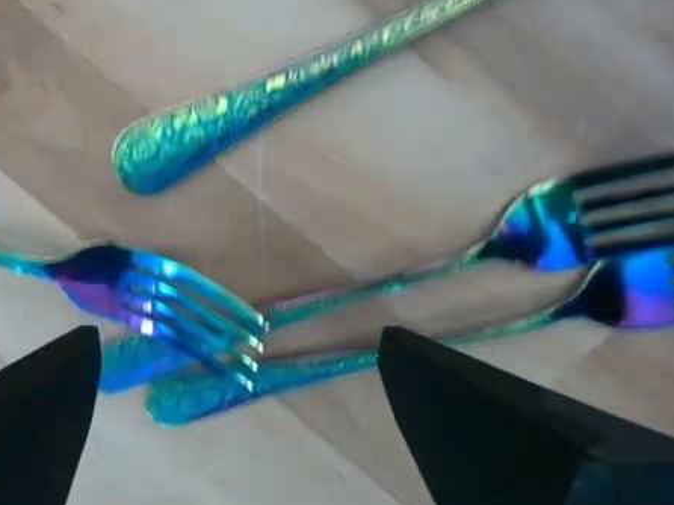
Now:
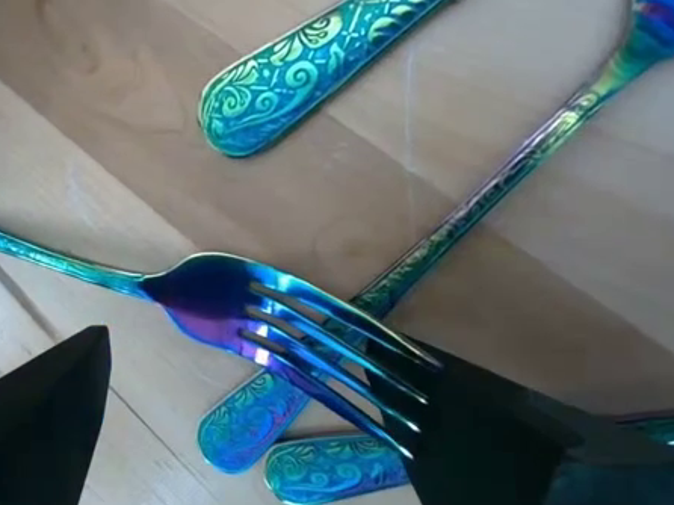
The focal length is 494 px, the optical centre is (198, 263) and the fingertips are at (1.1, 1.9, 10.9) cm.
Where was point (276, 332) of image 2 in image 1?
[160, 306]
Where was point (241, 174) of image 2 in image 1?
[141, 203]
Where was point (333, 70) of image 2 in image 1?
[218, 138]
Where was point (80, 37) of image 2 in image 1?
out of view
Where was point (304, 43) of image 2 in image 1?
[199, 114]
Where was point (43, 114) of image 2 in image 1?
out of view
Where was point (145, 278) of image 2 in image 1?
[46, 264]
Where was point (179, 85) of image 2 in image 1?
[85, 118]
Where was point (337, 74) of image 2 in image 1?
[221, 141]
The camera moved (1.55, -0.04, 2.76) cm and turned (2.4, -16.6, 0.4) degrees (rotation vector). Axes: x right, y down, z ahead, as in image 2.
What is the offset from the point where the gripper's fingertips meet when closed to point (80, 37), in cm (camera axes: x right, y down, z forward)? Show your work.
Match in image 1: out of view, so can't triangulate
Depth by eye ≈ 12.5 cm
Right of the camera = (x - centre x) · depth / focal length = (80 - 198) · 12.5 / 494 = -3.0 cm
Down from the camera = (y - centre y) · depth / focal length = (37 - 263) · 12.5 / 494 = -5.7 cm
From the fingertips = (right, down, depth) - fingertips = (-3.0, -5.7, 12.5) - (1.1, 1.9, 10.9) = (-4.1, -7.6, 1.6) cm
Would closing now pinch that exact spot? no
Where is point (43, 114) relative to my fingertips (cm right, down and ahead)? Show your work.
Match in image 1: out of view, so can't triangulate
Depth by eye ≈ 13.6 cm
Right of the camera = (x - centre x) · depth / focal length = (43 - 198) · 13.6 / 494 = -4.3 cm
Down from the camera = (y - centre y) · depth / focal length = (114 - 263) · 13.6 / 494 = -4.1 cm
From the fingertips = (right, down, depth) - fingertips = (-4.3, -4.1, 13.6) - (1.1, 1.9, 10.9) = (-5.4, -6.0, 2.7) cm
Would closing now pinch that exact spot? no
